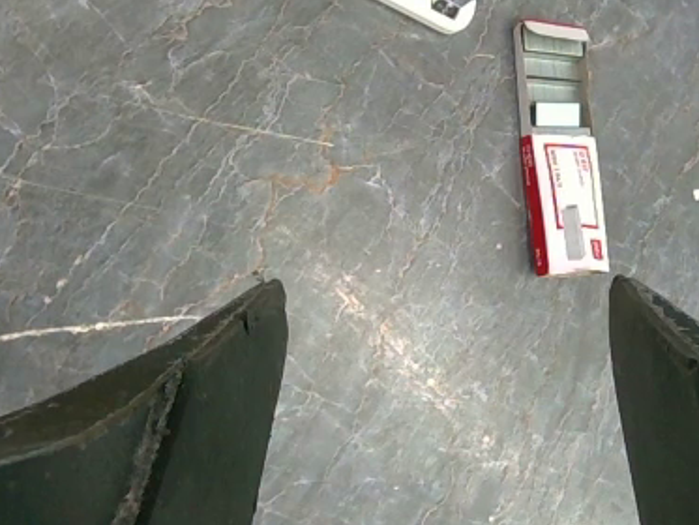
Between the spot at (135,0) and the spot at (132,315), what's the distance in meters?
0.122 m

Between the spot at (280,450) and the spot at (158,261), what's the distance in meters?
0.089 m

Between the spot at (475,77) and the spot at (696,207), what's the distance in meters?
0.154 m

